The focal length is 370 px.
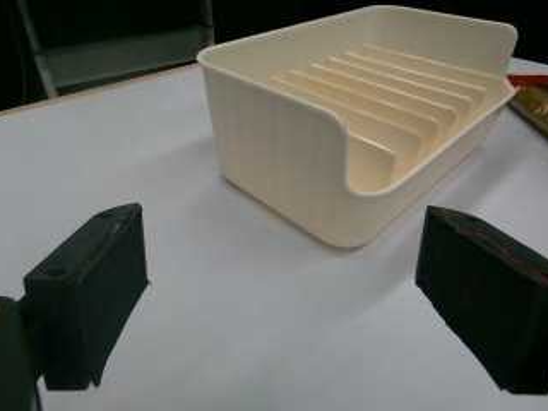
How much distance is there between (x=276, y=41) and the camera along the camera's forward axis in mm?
288

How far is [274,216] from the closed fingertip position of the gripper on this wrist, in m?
0.145

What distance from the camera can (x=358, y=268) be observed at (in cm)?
22.5

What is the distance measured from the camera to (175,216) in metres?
0.255

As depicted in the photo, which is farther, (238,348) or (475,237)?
(238,348)

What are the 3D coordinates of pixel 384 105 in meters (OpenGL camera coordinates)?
(0.078, 0.072, -0.272)

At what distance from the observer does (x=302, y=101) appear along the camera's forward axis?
18.6 cm

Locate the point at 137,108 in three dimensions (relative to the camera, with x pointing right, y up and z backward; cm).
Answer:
(-14.7, 10.4, -39.0)

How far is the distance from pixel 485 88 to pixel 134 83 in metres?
0.375

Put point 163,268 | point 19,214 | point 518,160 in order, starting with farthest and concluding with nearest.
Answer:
point 518,160 > point 19,214 > point 163,268

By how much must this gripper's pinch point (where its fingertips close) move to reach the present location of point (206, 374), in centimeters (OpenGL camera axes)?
(-3.2, -7.0, -5.5)

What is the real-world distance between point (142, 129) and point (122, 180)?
86mm

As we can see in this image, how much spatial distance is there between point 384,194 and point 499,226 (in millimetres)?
108

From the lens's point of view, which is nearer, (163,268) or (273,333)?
(273,333)

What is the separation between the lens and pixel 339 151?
0.612ft

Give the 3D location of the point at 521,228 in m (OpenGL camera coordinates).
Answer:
(0.165, -0.016, -0.260)

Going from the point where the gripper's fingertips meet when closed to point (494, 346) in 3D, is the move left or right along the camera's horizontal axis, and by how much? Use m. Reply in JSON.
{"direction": "right", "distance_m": 0.043}

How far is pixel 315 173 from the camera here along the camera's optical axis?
0.208 m

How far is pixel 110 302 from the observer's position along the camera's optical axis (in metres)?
0.074

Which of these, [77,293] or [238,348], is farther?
[238,348]

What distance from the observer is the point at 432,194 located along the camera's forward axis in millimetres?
284

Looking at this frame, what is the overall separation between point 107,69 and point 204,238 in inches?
64.38

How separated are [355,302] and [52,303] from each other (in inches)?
6.65

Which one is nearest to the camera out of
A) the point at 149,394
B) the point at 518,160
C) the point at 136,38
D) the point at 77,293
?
the point at 77,293

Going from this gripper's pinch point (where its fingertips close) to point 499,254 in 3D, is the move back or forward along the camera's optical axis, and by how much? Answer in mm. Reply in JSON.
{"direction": "back", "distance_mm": 38}

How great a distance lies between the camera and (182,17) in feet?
5.423

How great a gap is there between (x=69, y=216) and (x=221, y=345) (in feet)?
0.494
